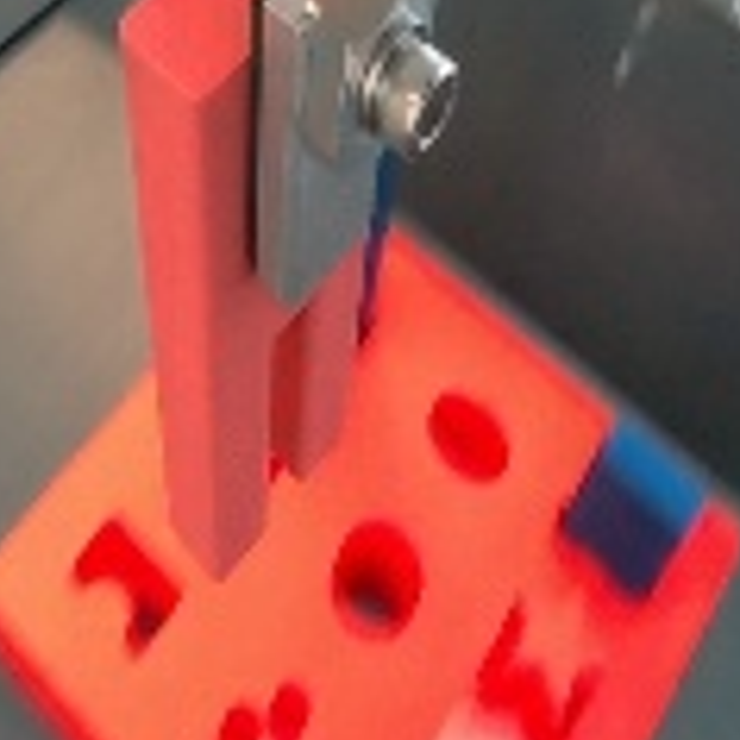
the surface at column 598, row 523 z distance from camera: 41 cm
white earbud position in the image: not in the image
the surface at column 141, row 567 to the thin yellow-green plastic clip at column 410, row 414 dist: not in frame
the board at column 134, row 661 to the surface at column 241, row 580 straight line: 5 cm
